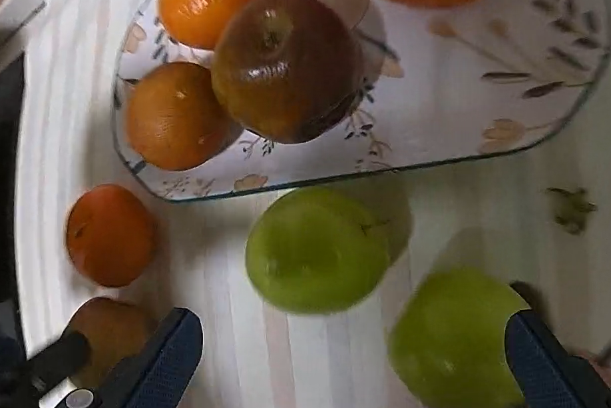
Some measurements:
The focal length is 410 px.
If you cropped rows off the bottom of the photo one at a time, which of the brown fruit at (286, 71) or the green apple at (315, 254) would disappear first?
a: the brown fruit b: the green apple
b
Which of the green apple or the brown fruit at (286, 71) would a wiper moving upward from the image's bottom border reach sooner?
a: the brown fruit b: the green apple
b
